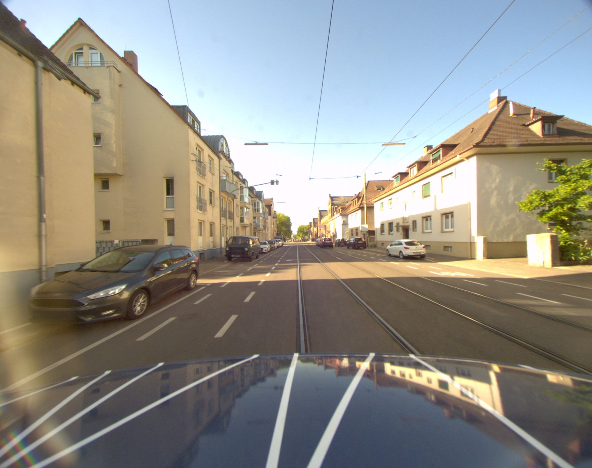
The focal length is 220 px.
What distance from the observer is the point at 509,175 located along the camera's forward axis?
555 inches

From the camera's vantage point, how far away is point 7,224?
5440 mm

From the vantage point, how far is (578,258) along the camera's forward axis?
32.7ft

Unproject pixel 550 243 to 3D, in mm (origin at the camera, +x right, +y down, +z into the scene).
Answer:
(11224, 425, 9927)

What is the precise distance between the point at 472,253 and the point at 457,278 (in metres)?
7.06

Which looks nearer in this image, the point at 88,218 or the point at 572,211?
the point at 88,218

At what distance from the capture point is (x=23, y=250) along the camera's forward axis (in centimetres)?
575

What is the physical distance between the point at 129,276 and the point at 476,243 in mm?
17651

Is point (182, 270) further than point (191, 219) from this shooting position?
No

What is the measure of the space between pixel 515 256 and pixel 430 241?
18.5ft

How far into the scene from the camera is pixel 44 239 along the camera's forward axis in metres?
6.24

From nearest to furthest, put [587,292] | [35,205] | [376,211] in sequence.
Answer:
[35,205]
[587,292]
[376,211]

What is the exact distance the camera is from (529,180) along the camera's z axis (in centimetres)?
1407

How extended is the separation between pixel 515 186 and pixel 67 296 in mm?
20796

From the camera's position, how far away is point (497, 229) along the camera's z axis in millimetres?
14085

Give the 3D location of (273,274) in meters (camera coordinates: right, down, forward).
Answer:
(-1.09, 1.94, 10.68)

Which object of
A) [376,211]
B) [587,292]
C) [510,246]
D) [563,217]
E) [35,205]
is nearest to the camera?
[35,205]

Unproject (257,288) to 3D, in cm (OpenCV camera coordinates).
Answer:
(-137, 190, 777)

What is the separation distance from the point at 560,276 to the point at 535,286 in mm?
2333

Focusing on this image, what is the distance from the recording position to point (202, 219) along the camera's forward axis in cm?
1659

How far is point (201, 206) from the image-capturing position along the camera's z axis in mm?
16497

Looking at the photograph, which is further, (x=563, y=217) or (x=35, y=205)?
(x=563, y=217)

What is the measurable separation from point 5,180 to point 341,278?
1017 centimetres
